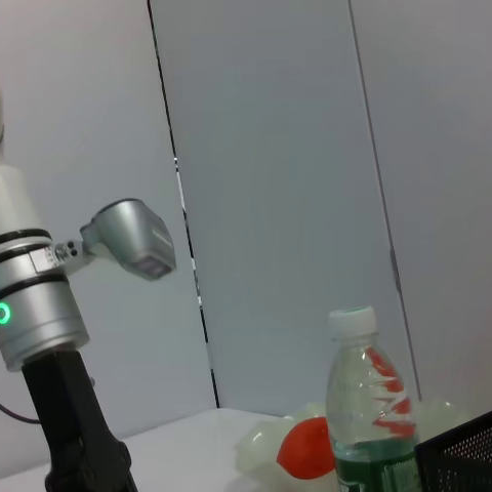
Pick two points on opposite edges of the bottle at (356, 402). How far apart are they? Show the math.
Physical span ≈ 5.3 cm
Endpoints: (327, 406), (407, 397)
Span in pixels = √((407 - 327)² + (406 - 397)²) = 81 px
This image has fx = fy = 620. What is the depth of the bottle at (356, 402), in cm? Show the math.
Depth = focal length × physical span / span in pixels = 620 × 5.3 / 81 = 40.6 cm
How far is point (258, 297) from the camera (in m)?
0.88
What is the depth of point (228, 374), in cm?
96.7
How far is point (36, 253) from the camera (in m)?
0.45
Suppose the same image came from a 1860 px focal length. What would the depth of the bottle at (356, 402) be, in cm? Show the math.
Depth = focal length × physical span / span in pixels = 1860 × 5.3 / 81 = 121.7 cm
